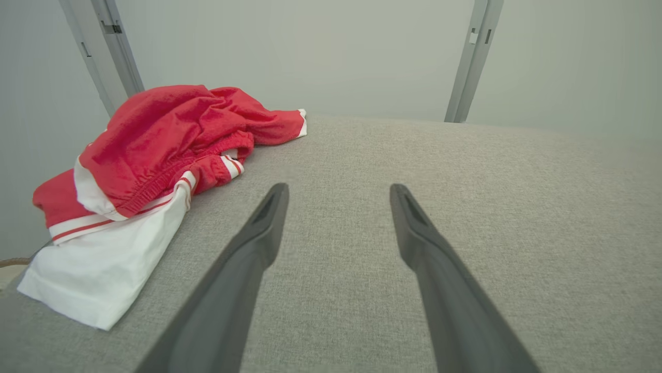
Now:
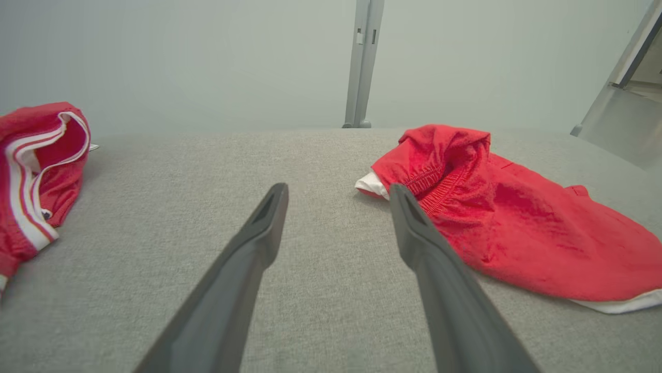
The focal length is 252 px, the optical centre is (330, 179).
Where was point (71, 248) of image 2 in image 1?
[253, 182]
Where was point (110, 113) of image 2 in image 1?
hidden
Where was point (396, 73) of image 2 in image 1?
[508, 73]
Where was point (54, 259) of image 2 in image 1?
[242, 188]
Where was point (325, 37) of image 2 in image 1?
[437, 36]
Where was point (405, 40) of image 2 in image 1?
[522, 40]
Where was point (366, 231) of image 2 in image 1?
[492, 205]
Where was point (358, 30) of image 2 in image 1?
[472, 30]
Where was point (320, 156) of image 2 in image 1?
[438, 141]
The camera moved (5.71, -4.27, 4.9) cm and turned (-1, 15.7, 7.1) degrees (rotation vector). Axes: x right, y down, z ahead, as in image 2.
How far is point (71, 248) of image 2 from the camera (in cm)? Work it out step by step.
In image 1: (253, 182)
Lens distortion: too large to triangulate
Estimated depth ≈ 19.6 cm
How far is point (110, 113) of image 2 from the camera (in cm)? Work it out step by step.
In image 1: hidden, so can't triangulate
Estimated depth ≈ 57.3 cm
